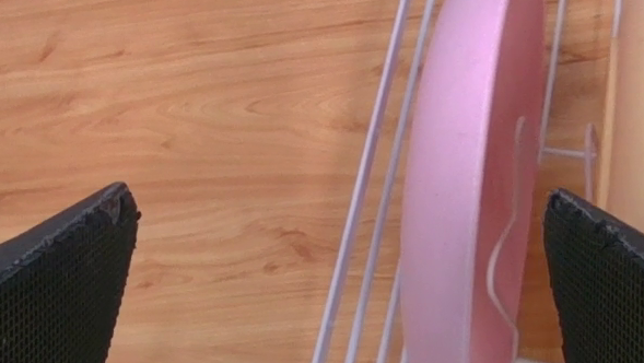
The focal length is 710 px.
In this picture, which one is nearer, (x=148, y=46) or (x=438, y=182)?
(x=438, y=182)

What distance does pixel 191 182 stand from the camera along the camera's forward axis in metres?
0.440

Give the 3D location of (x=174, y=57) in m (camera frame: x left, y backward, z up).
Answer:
(0.100, -0.481, 0.085)

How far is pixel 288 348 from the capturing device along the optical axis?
38.8cm

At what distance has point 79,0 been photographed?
522 millimetres

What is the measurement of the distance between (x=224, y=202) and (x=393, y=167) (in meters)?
0.103

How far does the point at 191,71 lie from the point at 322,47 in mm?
89

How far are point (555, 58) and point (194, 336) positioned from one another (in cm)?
26.2

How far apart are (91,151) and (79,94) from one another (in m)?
0.048

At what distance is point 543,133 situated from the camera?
38.8cm

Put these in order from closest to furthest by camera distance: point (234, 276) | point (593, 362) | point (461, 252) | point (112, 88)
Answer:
point (593, 362) < point (461, 252) < point (234, 276) < point (112, 88)

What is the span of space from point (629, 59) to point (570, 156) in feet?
0.638

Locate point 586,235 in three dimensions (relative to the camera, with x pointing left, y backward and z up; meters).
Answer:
(-0.046, -0.122, -0.009)

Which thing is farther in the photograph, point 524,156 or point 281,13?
point 281,13

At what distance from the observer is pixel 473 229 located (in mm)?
190

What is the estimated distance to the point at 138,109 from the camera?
471 millimetres

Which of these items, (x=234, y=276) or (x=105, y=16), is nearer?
(x=234, y=276)

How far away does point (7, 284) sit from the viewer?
0.096 m

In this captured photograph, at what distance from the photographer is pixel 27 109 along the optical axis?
0.493 metres

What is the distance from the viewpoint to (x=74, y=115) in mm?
481

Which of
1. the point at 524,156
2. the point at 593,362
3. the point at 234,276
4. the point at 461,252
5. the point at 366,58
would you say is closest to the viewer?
the point at 593,362

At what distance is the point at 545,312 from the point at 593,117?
114mm

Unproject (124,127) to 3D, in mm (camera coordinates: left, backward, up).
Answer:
(130, -469, 36)
